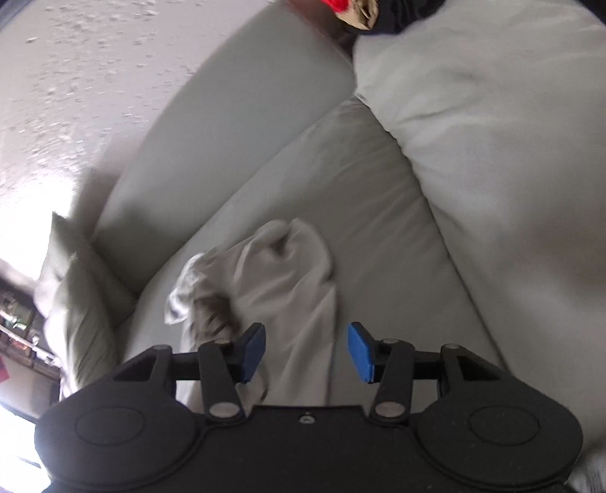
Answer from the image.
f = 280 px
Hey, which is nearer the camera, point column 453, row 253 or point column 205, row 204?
Point column 453, row 253.
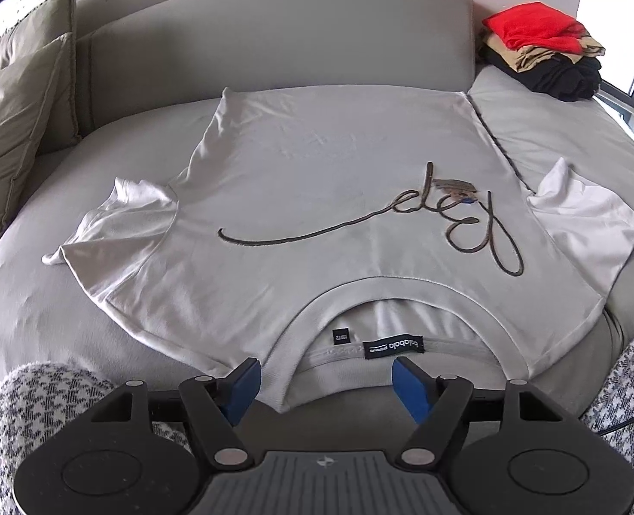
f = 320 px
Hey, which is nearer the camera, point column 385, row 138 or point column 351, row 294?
Point column 351, row 294.
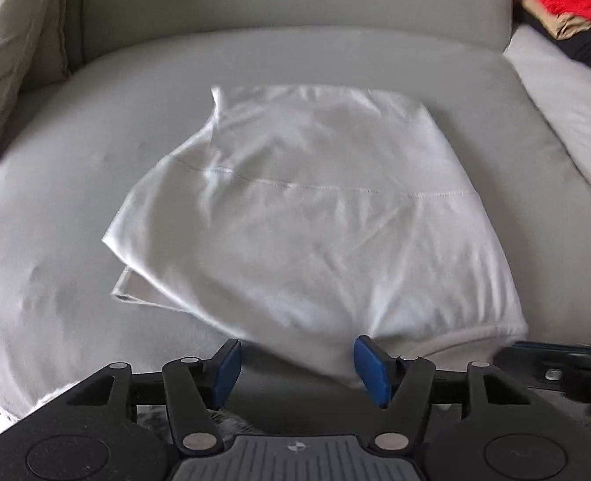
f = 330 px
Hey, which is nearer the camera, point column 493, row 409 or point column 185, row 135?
Point column 493, row 409.
